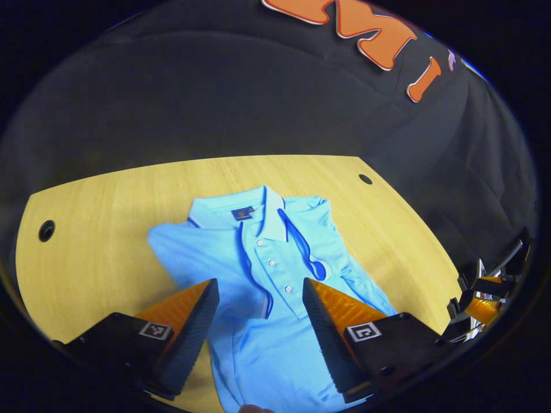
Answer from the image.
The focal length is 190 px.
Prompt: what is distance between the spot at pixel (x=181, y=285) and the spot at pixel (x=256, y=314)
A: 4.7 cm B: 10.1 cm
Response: B: 10.1 cm

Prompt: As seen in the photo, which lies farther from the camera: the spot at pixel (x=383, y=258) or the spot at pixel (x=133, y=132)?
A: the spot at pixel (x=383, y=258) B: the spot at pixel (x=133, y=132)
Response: A: the spot at pixel (x=383, y=258)

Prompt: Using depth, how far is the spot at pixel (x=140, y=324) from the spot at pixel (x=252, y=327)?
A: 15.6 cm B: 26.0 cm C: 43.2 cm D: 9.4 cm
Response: A: 15.6 cm

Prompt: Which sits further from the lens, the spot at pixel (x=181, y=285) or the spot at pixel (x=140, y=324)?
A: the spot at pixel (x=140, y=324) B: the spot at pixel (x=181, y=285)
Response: B: the spot at pixel (x=181, y=285)

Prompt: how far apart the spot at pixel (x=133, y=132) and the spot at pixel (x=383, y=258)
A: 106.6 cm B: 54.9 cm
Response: B: 54.9 cm

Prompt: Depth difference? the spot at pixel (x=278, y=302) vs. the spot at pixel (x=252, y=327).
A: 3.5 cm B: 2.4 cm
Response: A: 3.5 cm

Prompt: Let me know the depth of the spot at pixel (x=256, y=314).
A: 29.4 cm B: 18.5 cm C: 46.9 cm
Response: B: 18.5 cm

